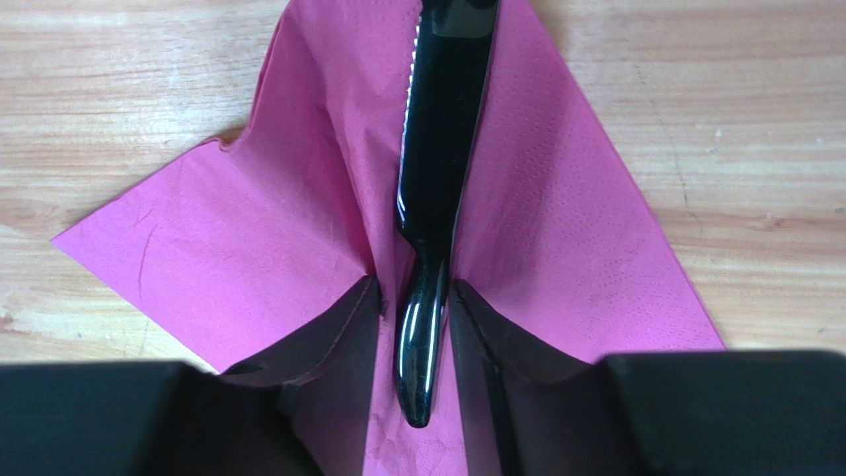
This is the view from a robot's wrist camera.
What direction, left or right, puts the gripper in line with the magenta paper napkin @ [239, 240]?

Left

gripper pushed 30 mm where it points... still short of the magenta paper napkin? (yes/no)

No

